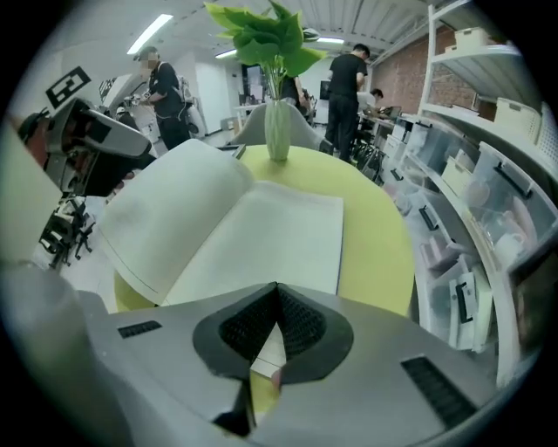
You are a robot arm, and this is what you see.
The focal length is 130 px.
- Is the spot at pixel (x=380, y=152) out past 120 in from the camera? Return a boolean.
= false
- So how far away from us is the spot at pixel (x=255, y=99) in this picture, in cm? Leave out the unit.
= 208.4
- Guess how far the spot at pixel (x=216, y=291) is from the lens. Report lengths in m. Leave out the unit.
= 0.107
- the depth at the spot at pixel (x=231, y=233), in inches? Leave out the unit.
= 5.9
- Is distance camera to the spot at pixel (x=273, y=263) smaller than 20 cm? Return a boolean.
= true
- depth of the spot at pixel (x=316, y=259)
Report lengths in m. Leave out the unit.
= 0.127
